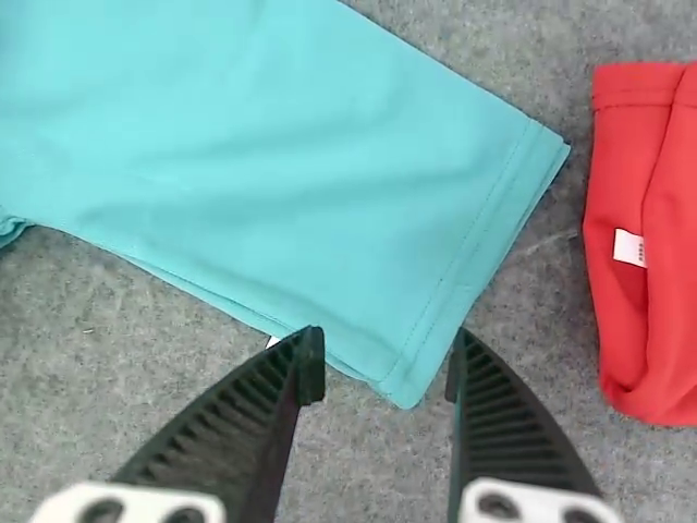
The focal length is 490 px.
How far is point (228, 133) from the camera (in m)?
0.215
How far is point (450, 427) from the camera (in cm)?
23.5
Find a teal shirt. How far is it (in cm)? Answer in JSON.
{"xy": [408, 387], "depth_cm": 22.9}
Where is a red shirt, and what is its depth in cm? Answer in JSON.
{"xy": [642, 241], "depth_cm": 21.5}
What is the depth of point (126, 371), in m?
0.219
